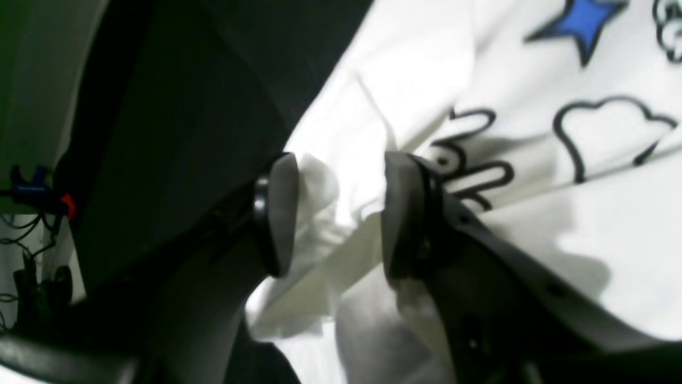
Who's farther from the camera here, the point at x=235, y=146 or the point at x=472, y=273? The point at x=235, y=146.
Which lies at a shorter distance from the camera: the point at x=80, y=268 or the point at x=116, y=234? The point at x=116, y=234.
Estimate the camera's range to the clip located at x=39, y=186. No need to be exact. 51 cm.
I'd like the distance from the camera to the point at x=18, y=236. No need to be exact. 69 cm.
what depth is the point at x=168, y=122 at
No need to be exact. 33 cm.
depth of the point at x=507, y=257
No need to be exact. 6 cm.
